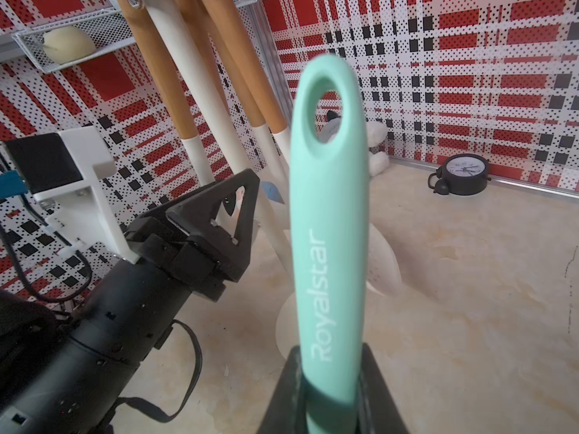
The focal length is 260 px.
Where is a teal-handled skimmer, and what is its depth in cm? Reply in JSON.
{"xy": [334, 378], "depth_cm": 8.3}
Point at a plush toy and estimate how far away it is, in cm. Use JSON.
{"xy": [376, 129], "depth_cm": 58.9}
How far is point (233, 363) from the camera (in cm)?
40.4
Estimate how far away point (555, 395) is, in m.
0.289
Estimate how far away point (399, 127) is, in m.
0.692
